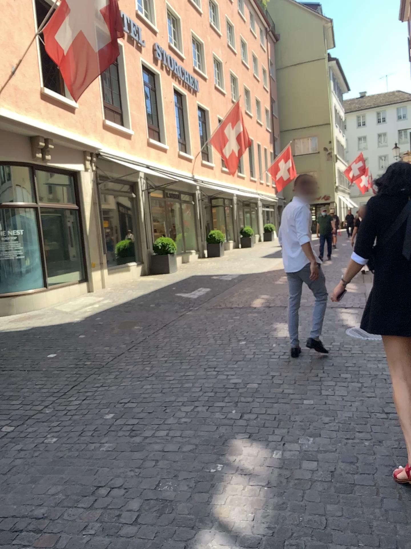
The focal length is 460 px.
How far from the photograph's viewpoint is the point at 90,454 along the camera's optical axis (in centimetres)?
286

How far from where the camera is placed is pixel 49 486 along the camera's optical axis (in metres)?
2.54

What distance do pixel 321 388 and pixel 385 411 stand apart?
590 millimetres

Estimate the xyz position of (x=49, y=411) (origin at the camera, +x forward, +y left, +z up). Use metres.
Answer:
(3.69, 1.26, -1.11)

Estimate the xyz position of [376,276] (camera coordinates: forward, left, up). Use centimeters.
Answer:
(242, -90, -2)

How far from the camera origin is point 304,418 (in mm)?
3123

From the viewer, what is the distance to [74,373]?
4672 millimetres

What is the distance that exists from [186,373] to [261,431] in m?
1.43

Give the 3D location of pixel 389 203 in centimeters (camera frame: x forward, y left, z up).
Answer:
(243, -97, 37)

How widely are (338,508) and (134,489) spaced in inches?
40.4

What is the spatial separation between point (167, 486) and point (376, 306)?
1.45 m

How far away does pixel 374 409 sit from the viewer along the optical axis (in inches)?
126

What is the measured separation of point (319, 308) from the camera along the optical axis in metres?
4.38

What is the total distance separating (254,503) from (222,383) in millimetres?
1725

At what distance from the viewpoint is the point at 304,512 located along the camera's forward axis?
2.13m

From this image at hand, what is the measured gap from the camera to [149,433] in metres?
3.07

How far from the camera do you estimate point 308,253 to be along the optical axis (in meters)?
4.37
